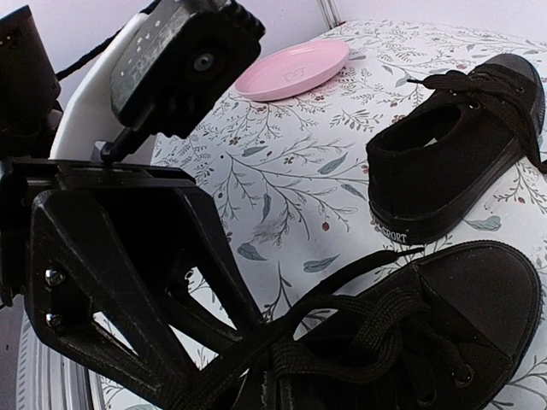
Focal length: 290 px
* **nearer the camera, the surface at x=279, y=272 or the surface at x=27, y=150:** surface at x=27, y=150
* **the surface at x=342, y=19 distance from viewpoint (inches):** 25
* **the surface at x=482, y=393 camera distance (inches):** 3
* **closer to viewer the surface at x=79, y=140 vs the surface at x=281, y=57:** surface at x=79, y=140
